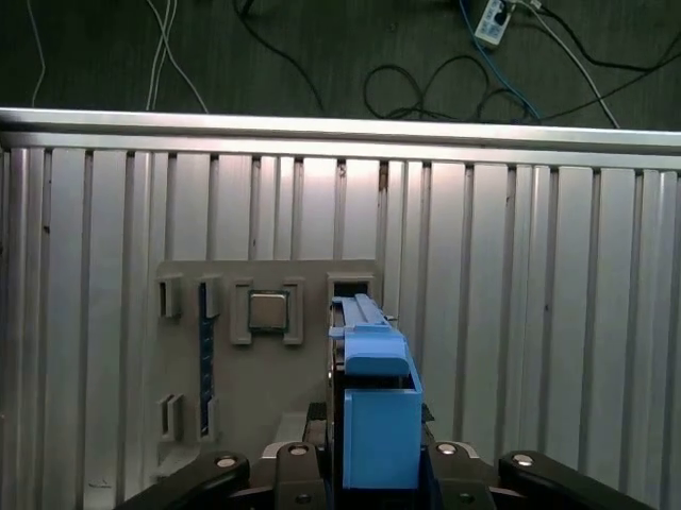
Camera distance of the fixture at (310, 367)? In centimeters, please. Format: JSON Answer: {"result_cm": 39.0}
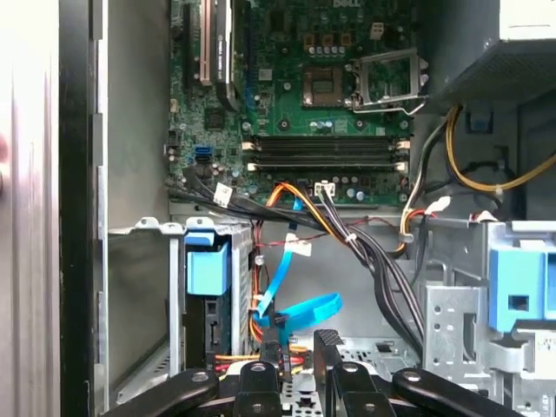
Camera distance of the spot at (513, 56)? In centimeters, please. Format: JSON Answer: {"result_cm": 21.5}
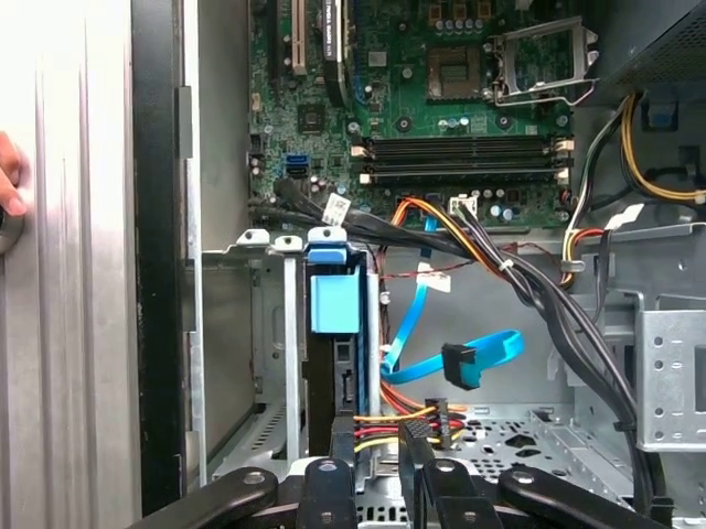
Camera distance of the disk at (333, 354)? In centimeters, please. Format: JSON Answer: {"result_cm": 20.4}
